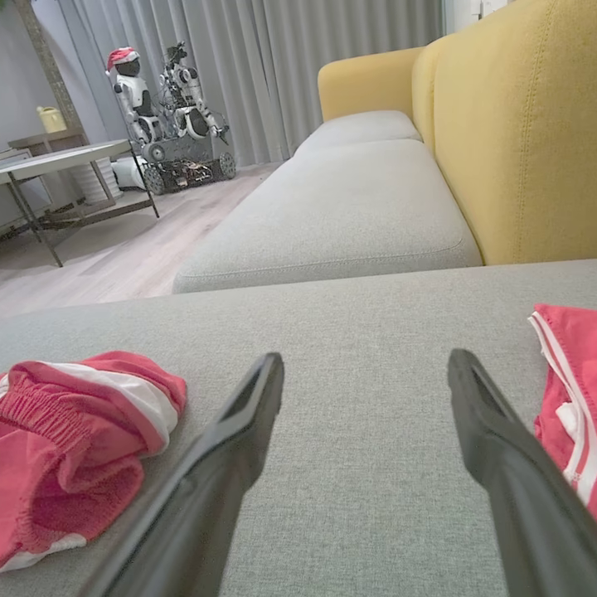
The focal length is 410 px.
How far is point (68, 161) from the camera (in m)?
1.887
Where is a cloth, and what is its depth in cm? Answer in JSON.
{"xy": [7, 471], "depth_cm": 27.5}
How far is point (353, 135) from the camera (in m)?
1.859
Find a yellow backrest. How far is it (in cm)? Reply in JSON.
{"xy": [593, 89], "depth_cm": 47.9}
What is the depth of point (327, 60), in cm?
332.9
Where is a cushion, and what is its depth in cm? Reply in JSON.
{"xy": [349, 216], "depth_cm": 76.7}
